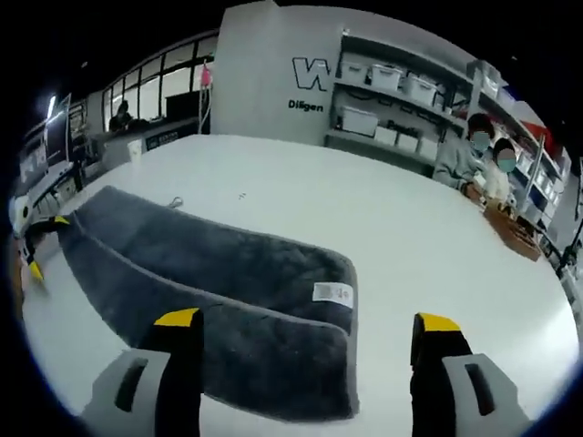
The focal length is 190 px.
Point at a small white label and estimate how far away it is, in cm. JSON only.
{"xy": [332, 292], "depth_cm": 21.5}
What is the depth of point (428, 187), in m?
0.660
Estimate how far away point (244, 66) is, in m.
1.807
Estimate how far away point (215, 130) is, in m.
2.359
